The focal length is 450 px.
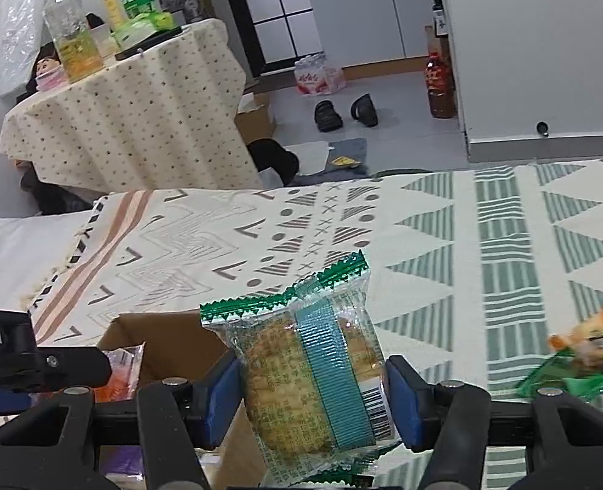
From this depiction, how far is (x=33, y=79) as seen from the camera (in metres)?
1.370

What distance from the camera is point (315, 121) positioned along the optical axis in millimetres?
2178

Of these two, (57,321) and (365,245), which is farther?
(57,321)

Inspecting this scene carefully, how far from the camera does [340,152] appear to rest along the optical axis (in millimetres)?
1806

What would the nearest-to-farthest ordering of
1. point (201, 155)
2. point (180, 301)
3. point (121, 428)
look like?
point (121, 428)
point (180, 301)
point (201, 155)

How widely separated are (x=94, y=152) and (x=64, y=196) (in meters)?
0.672

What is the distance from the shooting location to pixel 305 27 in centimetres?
297.8

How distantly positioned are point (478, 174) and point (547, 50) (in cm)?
101.3

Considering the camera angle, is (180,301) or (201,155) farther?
(201,155)

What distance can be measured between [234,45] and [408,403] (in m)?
3.470

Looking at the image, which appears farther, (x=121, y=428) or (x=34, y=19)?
(x=34, y=19)

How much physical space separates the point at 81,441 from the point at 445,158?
164.1 centimetres

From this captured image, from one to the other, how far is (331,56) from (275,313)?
107.68 inches

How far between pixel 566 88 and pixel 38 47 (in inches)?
76.21

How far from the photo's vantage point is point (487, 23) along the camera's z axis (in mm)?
1241

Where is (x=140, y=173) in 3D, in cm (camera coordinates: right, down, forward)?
(-33.6, -15.0, 90.2)

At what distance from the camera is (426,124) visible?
182.6 centimetres

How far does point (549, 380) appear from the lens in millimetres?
274

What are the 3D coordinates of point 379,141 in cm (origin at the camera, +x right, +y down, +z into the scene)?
(31.9, -42.6, 181.5)

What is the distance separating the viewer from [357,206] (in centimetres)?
57.7

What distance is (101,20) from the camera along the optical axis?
142.4 cm

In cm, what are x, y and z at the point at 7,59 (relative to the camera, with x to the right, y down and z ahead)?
(-114.2, -72.0, 138.1)

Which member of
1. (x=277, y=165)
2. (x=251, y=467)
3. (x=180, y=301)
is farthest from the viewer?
(x=277, y=165)
